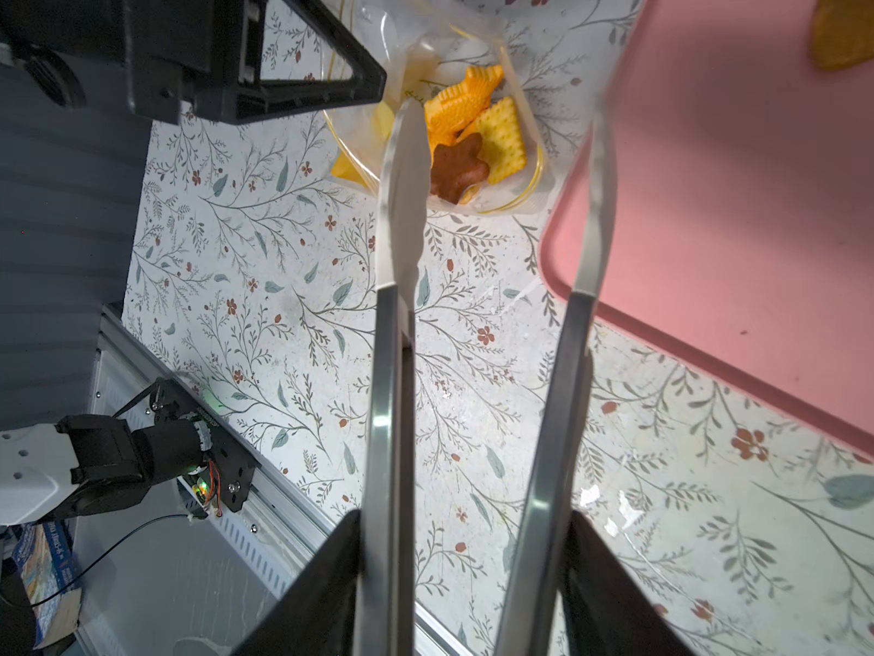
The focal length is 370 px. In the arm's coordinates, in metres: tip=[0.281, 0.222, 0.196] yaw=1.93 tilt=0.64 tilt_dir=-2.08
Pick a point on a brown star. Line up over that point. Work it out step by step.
Brown star: at (459, 167)
Going straight down, the gripper lands at: (471, 532)
Error right in the image ≈ -0.075 m
Error up in the image ≈ 0.151 m
Image right, in the arm's axes = (cos(yaw), sin(yaw)) = (cos(1.93), sin(1.93)) = (-0.352, 0.936)
Image up, in the arm's axes = (-sin(yaw), cos(yaw)) = (-0.936, -0.352)
Move = error right × image right + error up × image up = -0.075 × (-0.352, 0.936) + 0.151 × (-0.936, -0.352) = (-0.115, -0.123) m
New position = tip + move = (0.281, 0.222) + (-0.115, -0.123) = (0.166, 0.099) m
Length of the move = √((-0.115)² + (-0.123)²) = 0.168 m
Lined up before the move (within 0.02 m)? 0.168 ≥ 0.02, so no
